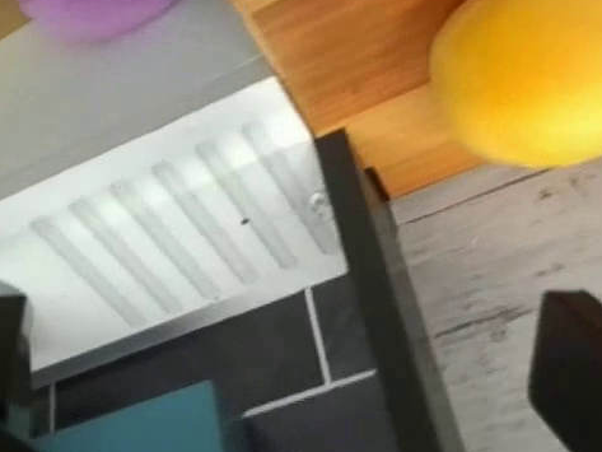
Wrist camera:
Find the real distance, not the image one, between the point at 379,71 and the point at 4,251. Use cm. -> 16
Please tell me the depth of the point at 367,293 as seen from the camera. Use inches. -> 12
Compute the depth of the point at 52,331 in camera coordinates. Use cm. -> 41
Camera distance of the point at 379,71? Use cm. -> 33
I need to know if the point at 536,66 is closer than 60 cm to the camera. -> Yes.
